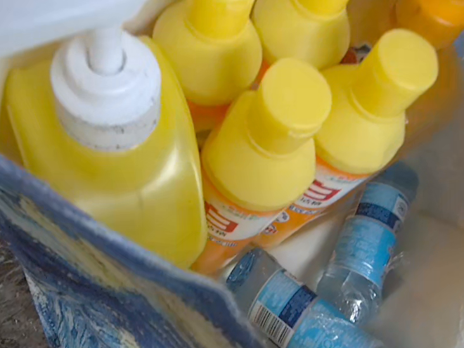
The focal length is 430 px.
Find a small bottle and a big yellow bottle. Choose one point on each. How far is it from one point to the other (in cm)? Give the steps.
Small bottle: pixel (352, 278), depth ≈ 34.2 cm
Big yellow bottle: pixel (259, 154), depth ≈ 17.4 cm
Gap across the image ≈ 11.9 cm
Depth gap = 34.2 - 17.4 = 16.8 cm
Distance = √(gap across the image² + depth gap²) = √(11.9² + 16.8²) = 20.6 cm
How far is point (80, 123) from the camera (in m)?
0.134
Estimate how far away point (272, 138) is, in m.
0.164
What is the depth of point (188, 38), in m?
0.186
